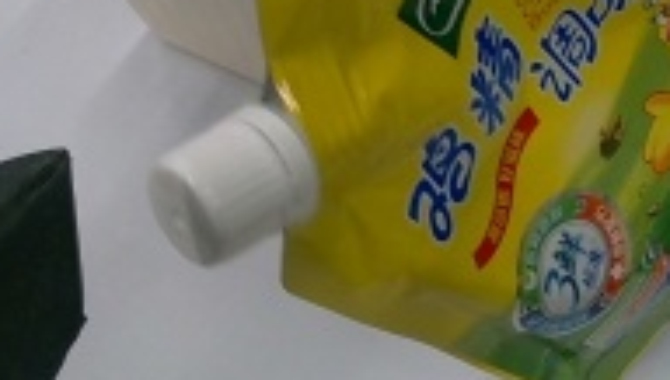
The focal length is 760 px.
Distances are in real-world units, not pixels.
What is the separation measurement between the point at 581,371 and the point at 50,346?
0.179 m

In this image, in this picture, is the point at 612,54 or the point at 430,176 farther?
the point at 612,54

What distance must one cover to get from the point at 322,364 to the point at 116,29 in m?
0.213

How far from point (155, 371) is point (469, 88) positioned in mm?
190

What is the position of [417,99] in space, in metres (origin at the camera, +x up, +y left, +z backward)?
(0.018, -0.016, -0.148)

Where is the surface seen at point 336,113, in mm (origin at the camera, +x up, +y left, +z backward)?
(13, 0, -130)

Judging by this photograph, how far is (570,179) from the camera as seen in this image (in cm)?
18.9

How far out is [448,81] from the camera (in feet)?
0.505

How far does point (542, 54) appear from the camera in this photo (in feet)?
0.566

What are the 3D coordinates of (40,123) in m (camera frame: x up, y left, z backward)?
(0.033, 0.147, -0.369)

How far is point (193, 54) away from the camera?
0.369 metres

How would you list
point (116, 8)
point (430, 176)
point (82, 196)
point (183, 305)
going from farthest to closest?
1. point (116, 8)
2. point (82, 196)
3. point (183, 305)
4. point (430, 176)

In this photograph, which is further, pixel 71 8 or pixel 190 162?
pixel 71 8

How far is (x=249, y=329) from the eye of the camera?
0.295m

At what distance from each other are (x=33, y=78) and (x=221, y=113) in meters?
0.113

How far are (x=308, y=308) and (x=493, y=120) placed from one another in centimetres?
14.7

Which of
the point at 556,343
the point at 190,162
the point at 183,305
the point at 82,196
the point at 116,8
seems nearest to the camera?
the point at 190,162

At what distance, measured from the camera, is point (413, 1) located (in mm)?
142

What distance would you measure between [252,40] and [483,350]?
163 millimetres

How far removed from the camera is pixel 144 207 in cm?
33.2

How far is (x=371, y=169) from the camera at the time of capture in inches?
5.70

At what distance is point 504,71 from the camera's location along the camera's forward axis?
16.6 cm

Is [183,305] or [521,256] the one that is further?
[183,305]
